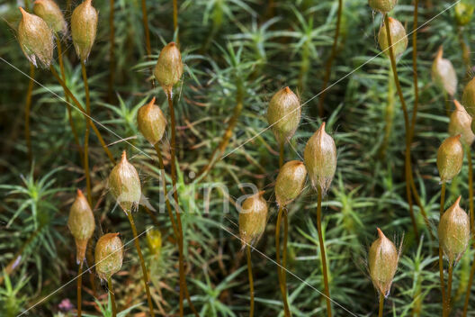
The distance between the lens and the moss stem @ <407, 127> is 123 mm.
In camera coordinates, the bud-shaped capsule @ <81, 224> has a depth of 101 mm.
